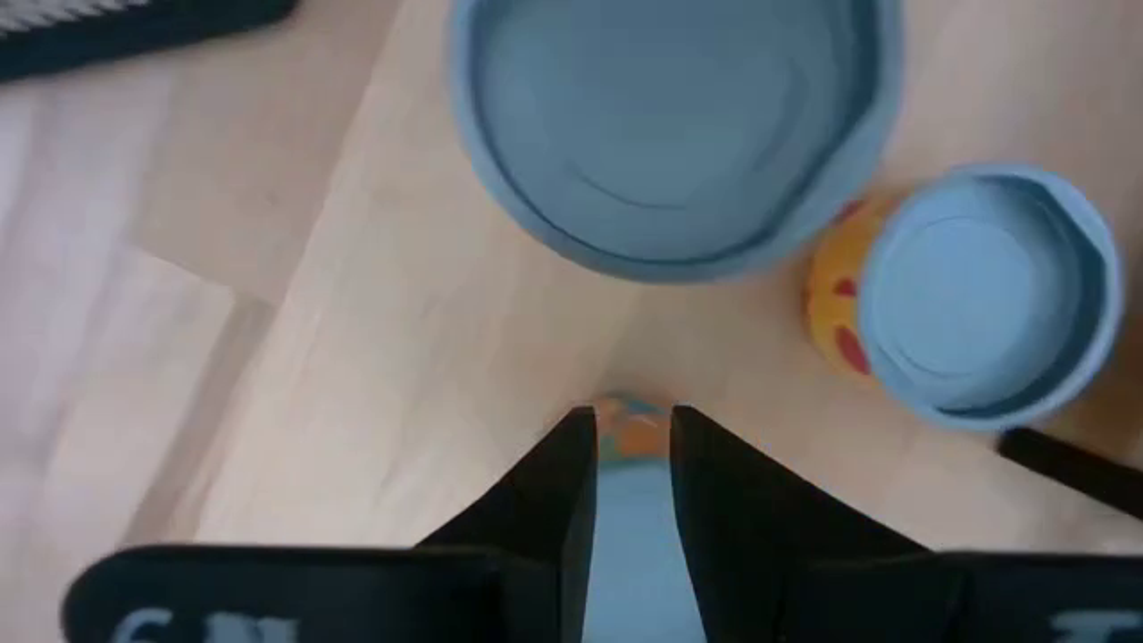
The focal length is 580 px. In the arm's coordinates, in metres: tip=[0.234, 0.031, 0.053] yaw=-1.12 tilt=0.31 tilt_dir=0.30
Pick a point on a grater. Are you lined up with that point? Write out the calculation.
Grater: pixel (61, 34)
Where the gripper would land: (601, 383)
Gap right in the picture ≈ -0.143 m
Gap up in the picture ≈ 0.096 m
Picture right, in the arm's axes = (cos(yaw), sin(yaw)) = (cos(-1.12), sin(-1.12)) = (0.436, -0.900)
Picture up, in the arm's axes = (-sin(yaw), cos(yaw)) = (0.900, 0.436)
Move = gap right × picture right + gap up × picture up = -0.143 × (0.436, -0.900) + 0.096 × (0.900, 0.436) = (0.024, 0.171) m
Target = tip + move = (0.234, 0.031) + (0.024, 0.171) = (0.258, 0.202) m
Length of the move = √(0.024² + 0.171²) = 0.173 m
Lined up (within 0.02 m)? 0.173 ≥ 0.02, so no
